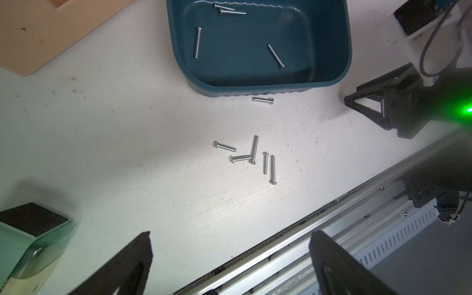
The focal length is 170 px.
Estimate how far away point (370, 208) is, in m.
0.319
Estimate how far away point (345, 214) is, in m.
0.307
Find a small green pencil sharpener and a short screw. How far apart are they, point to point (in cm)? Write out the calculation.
Small green pencil sharpener: pixel (36, 232), depth ~ 16.6 cm
Short screw: pixel (266, 155), depth ~ 26.7 cm
Difference in the image plane ~ 25.9 cm
Depth difference = 26.7 - 16.6 = 10.1 cm
Distance = sqrt(difference in the image plane**2 + depth difference**2) = sqrt(25.9**2 + 10.1**2) = 27.8 cm
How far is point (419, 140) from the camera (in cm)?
35.4
